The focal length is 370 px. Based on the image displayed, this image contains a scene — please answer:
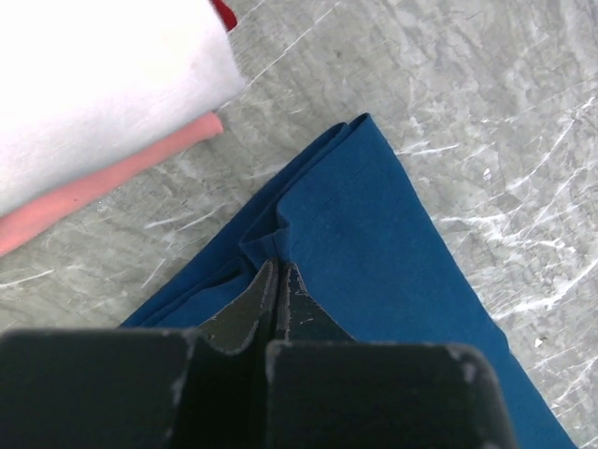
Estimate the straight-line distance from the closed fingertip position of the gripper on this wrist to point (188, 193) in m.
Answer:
0.070

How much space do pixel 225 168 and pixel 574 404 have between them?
0.421 m

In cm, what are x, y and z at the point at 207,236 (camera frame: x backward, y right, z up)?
(-19.5, -4.8, -0.5)

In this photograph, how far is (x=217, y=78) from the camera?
0.099 meters

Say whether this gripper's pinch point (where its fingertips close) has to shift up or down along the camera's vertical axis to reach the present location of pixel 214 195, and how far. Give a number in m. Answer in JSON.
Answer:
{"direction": "up", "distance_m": 0.034}

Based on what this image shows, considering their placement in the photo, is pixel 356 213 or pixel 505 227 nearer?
pixel 356 213

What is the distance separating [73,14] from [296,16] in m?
0.120

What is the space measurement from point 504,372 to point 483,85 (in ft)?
0.769

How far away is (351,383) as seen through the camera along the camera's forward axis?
0.101 ft

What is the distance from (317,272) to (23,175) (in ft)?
0.516

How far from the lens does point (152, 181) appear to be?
17.7 centimetres

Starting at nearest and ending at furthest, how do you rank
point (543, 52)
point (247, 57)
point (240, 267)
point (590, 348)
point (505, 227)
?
point (247, 57)
point (240, 267)
point (543, 52)
point (505, 227)
point (590, 348)

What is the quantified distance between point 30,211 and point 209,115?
3.17 inches

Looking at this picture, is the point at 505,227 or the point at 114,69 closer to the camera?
the point at 114,69

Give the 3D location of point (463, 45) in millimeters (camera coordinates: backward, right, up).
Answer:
(-204, 94, 102)

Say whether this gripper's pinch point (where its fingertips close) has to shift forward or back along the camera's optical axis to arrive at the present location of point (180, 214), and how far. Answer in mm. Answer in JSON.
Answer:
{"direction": "forward", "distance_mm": 37}

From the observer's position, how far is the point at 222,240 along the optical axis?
0.639ft

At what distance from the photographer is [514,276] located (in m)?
0.278

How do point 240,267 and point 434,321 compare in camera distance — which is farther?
point 434,321

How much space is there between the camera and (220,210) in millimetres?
192

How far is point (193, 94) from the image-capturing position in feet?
0.324

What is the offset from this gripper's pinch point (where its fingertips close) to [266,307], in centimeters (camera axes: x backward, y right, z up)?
(5.4, -0.2, -0.3)

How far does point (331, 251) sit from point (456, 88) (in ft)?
0.393

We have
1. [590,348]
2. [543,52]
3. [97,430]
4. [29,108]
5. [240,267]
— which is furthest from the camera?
[590,348]

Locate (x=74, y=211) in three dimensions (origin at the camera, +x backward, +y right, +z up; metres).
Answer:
(-0.171, -0.106, 0.007)

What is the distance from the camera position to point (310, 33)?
17.8cm

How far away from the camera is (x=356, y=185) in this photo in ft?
0.685
